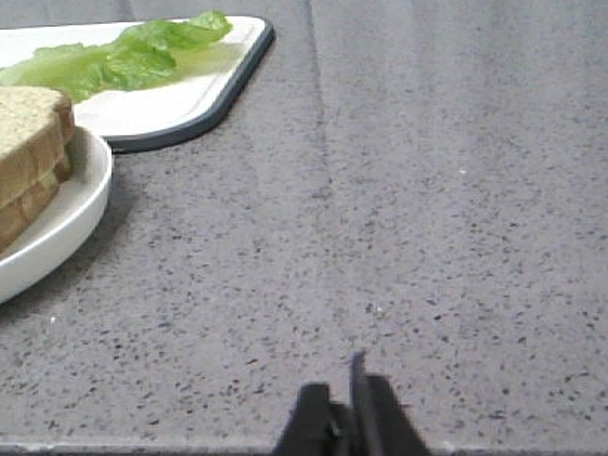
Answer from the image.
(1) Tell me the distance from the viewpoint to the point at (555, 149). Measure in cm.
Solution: Around 34 centimetres.
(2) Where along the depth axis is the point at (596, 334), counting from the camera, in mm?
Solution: 223 millimetres or so.
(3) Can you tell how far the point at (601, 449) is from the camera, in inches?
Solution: Looks like 7 inches.
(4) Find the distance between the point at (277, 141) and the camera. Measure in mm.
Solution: It's about 384 millimetres away.
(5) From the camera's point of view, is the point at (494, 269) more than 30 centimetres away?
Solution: No.
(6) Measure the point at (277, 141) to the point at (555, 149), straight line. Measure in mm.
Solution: Best guess: 139 millimetres.
